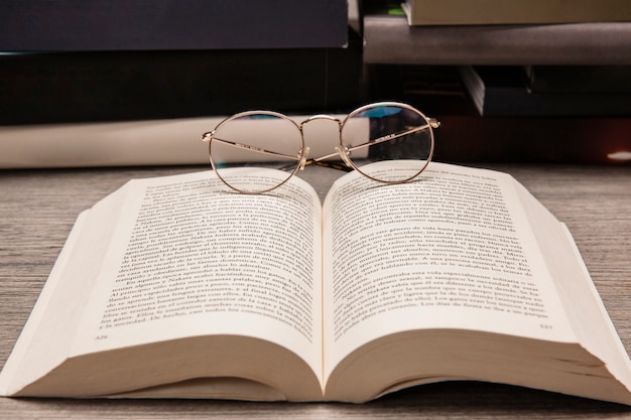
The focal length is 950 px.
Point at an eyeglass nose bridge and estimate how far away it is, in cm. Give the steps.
Pixel: (321, 118)
Edge pixels: (299, 124), (341, 120)
Size in the image = sqrt((341 - 299)^2 + (124 - 120)^2) = 42 px
Physical size: about 2.3 cm
Depth = focal length * physical size / size in the image = 950 * 2.3 / 42 = 52.0 cm
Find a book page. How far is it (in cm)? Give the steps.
Pixel: (433, 260)
Edge pixels: (325, 252), (546, 268)
Size in the image = sqrt((546 - 325)^2 + (268 - 252)^2) = 222 px
Physical size: about 10.9 cm
Depth = focal length * physical size / size in the image = 950 * 10.9 / 222 = 46.6 cm
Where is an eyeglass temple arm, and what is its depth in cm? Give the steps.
Pixel: (379, 140)
Edge pixels: (306, 163), (438, 122)
Size in the image = sqrt((438 - 306)^2 + (163 - 122)^2) = 138 px
Physical size: about 7.8 cm
Depth = focal length * physical size / size in the image = 950 * 7.8 / 138 = 53.7 cm
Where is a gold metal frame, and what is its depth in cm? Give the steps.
Pixel: (323, 158)
Edge pixels: (210, 150), (431, 136)
Size in the image = sqrt((431 - 210)^2 + (150 - 136)^2) = 221 px
Physical size: about 12.7 cm
Depth = focal length * physical size / size in the image = 950 * 12.7 / 221 = 54.6 cm
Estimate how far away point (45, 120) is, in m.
0.594
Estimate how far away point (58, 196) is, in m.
0.583
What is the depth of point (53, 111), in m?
0.590
